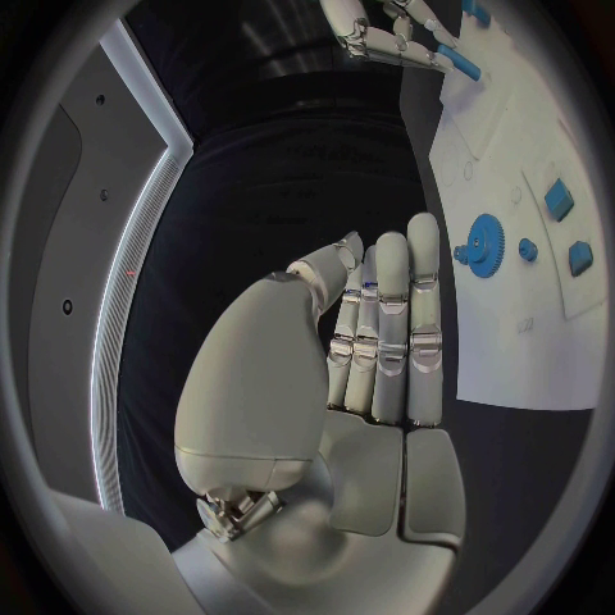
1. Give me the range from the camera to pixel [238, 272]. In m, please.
0.78 metres
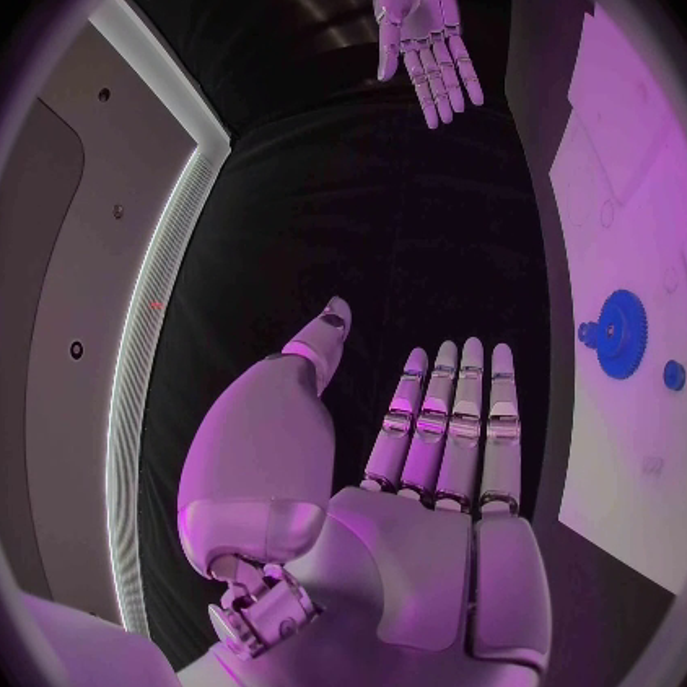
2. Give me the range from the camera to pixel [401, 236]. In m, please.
0.73 metres
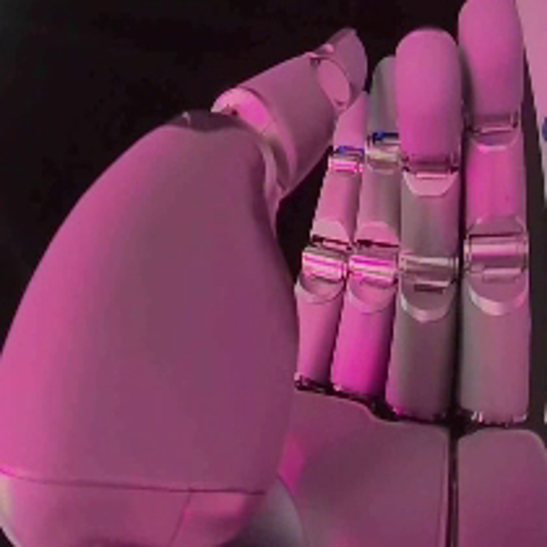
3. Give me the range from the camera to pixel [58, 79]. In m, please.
0.77 metres
